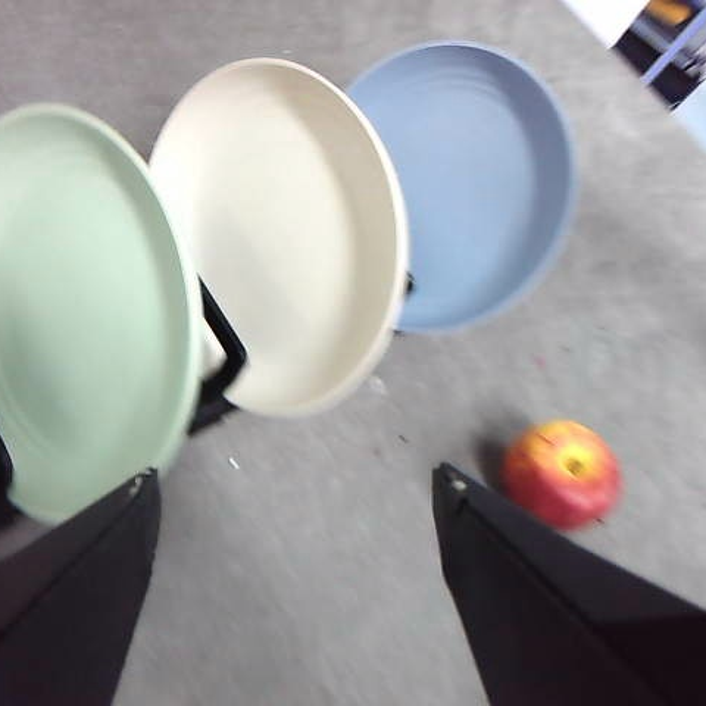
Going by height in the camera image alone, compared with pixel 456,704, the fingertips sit higher.
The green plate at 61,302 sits 26.5 cm from the gripper's fingertips.
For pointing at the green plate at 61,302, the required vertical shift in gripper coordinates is down.
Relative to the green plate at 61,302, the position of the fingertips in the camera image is lower.
